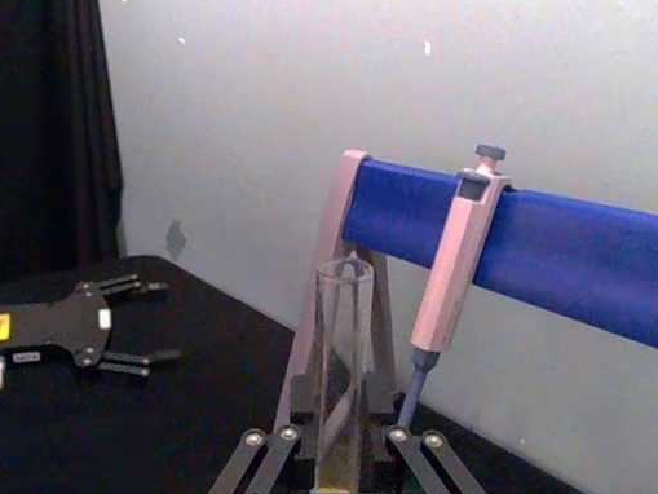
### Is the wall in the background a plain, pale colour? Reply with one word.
Yes

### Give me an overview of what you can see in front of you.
My gripper is holding a clear glass cylinder upright over a black surface. Behind it, a pink and grey pipette hangs on a rack with a blue crossbar. Another black robotic gripper rests to the left, with a grey wall and a dark curtain in the background.

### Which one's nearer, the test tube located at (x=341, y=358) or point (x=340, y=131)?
The test tube located at (x=341, y=358)

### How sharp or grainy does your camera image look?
Slightly soft and grainy

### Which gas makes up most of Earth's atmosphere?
Nitrogen

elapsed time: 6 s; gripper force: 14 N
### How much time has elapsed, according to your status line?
6 s

